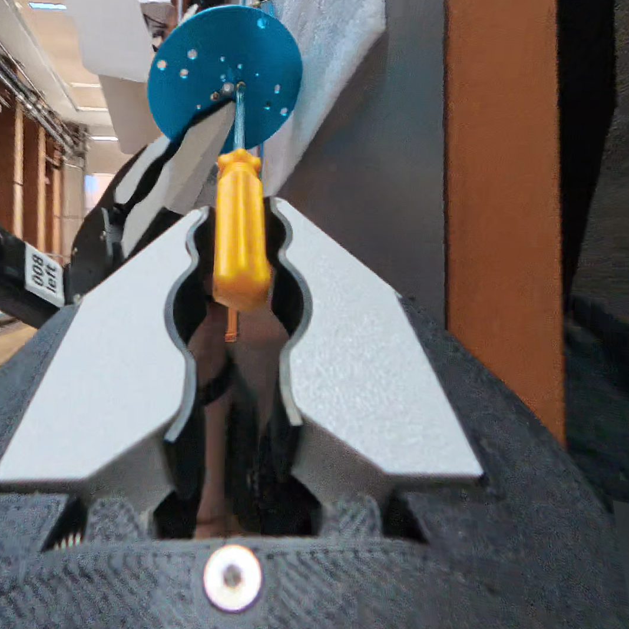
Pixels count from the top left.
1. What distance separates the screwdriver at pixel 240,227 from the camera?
About 135 millimetres
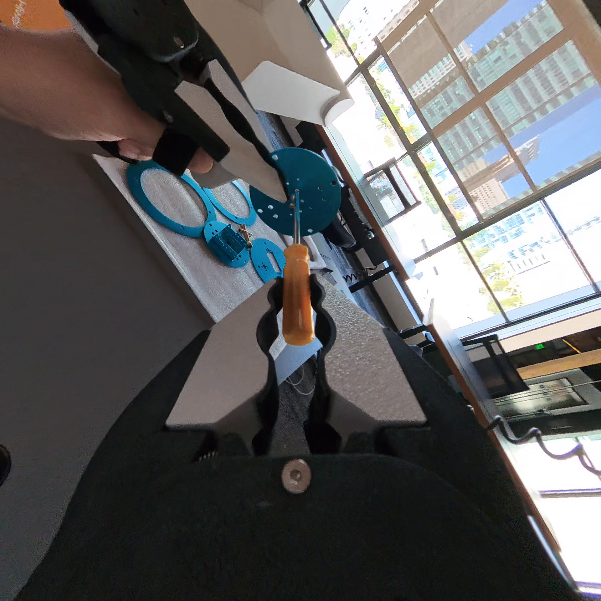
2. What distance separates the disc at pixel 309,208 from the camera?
About 225 millimetres
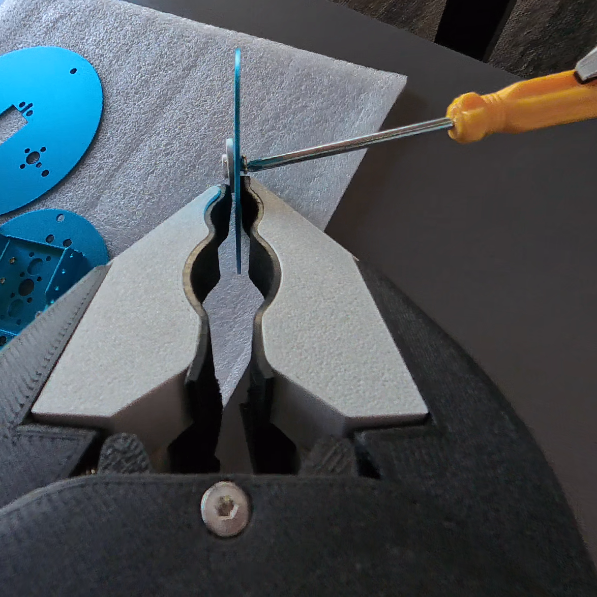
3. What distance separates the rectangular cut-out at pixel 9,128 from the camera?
About 202 millimetres
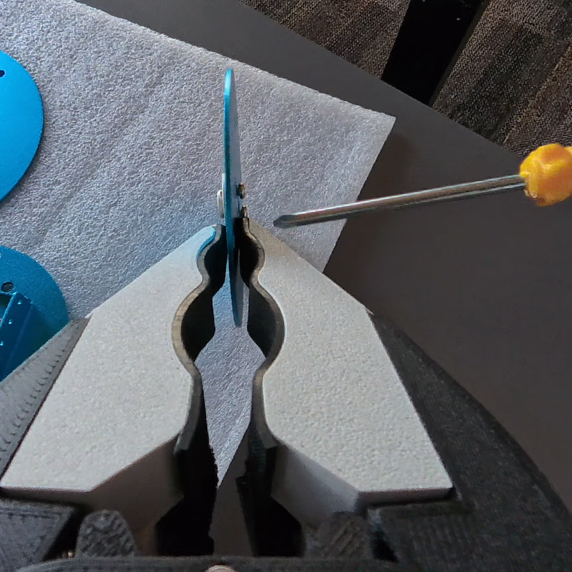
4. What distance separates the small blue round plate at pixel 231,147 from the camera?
About 116 millimetres
